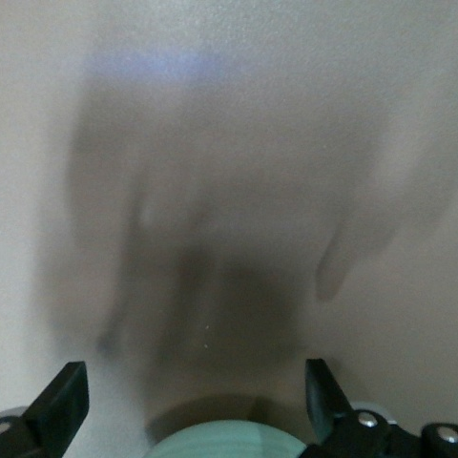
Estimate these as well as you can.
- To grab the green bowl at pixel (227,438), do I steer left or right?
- Right
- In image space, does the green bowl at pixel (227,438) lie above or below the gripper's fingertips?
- Below
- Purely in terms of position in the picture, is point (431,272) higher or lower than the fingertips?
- Higher
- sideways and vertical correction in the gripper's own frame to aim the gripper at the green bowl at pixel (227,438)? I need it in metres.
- Right: 0.013m; down: 0.046m
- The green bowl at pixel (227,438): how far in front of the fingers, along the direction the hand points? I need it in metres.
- About 0.014m
